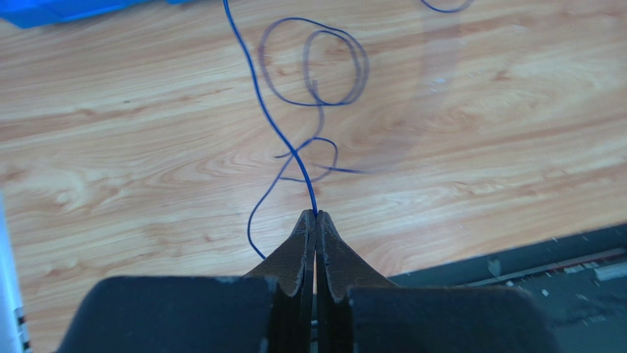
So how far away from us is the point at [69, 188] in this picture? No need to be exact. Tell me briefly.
That's 14in.

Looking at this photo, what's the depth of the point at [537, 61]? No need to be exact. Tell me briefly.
15in.

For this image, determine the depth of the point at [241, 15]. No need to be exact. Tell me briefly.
Estimated at 14in.

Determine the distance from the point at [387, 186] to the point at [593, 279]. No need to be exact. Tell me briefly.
Estimated: 11in.

